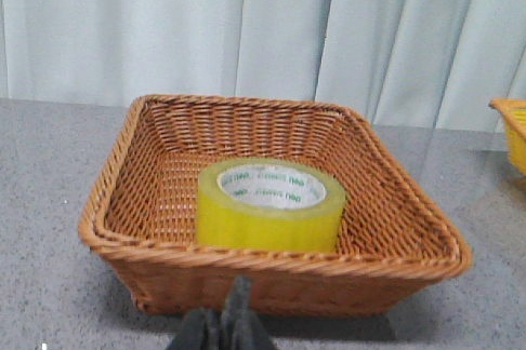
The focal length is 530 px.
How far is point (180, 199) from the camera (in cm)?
48.3
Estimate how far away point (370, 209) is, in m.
0.441
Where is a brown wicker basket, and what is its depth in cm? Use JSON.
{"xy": [148, 246], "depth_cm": 29.6}
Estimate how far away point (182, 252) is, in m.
0.294
